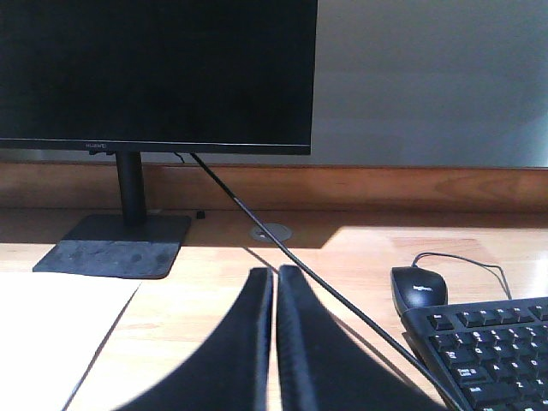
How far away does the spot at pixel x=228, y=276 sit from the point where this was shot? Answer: Approximately 0.560 m.
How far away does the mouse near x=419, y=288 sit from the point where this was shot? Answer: Approximately 0.489 m.
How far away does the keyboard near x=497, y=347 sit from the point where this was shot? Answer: Approximately 0.390 m.
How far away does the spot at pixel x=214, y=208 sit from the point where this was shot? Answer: Approximately 0.767 m.
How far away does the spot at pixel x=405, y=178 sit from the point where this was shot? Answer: Approximately 0.745 m.
